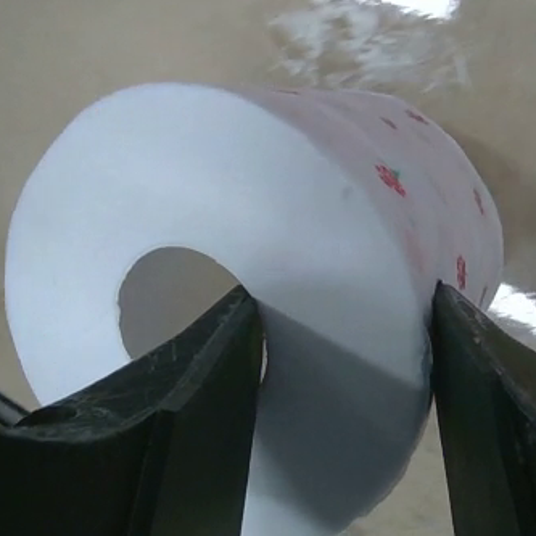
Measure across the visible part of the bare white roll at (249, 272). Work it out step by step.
Physical size: about 10.2 cm
Edge pixels: (64, 131), (427, 409)
Size in pixels = sqrt((427 - 64)^2 + (409 - 131)^2) = 457 px
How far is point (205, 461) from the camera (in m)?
0.087
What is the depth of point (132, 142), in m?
0.139
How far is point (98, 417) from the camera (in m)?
0.072
